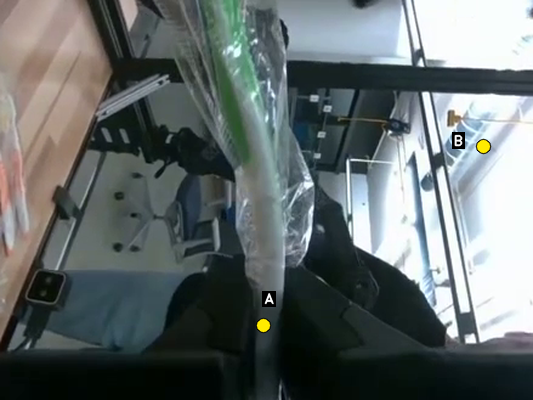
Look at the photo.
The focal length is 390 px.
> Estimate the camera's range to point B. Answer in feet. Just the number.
11.8
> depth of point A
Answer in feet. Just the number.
0.3
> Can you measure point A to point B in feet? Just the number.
13.2
